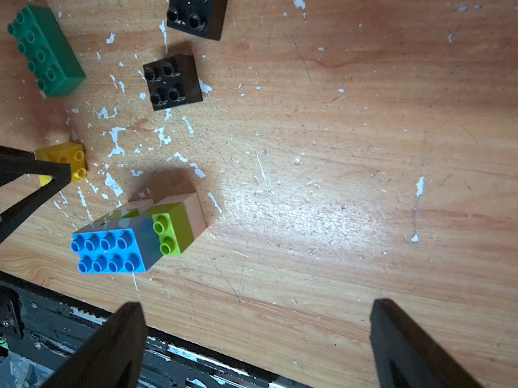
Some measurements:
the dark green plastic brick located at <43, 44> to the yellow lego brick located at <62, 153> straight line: 87 mm
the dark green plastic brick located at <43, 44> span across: 36 mm
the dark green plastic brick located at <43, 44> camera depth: 235 mm
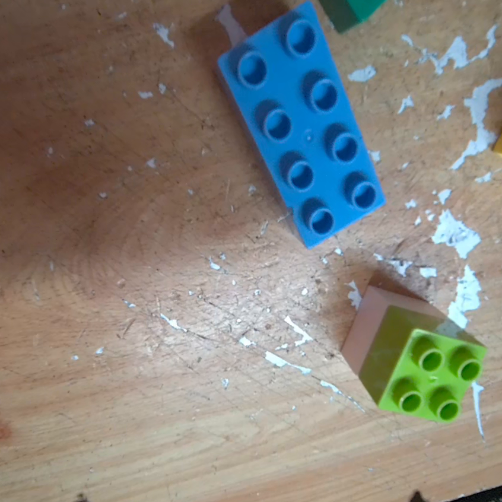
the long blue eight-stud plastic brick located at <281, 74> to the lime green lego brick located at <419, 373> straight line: 104 mm
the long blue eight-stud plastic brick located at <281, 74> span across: 32 mm
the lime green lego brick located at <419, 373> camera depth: 143 mm
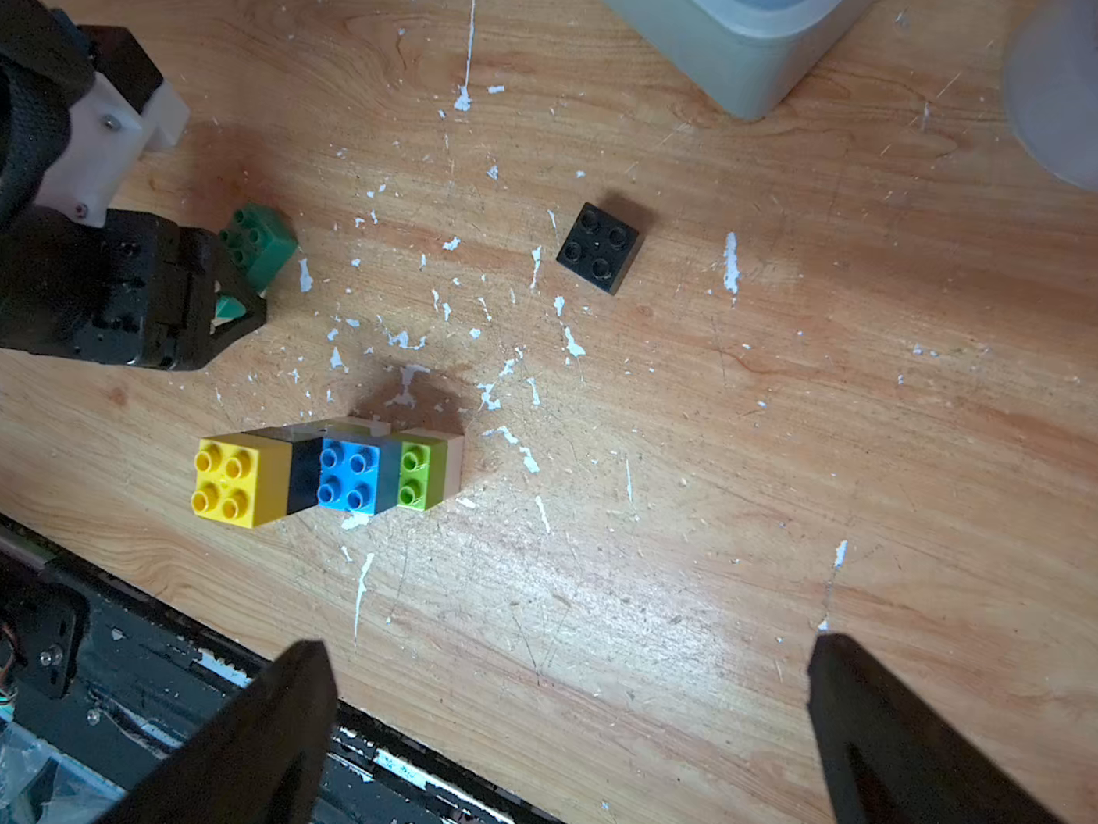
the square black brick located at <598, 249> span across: 34 mm
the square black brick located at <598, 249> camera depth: 260 mm
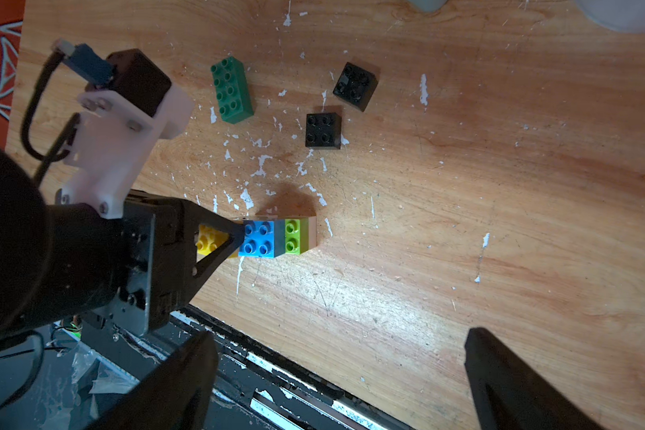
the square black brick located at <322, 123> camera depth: 267 mm
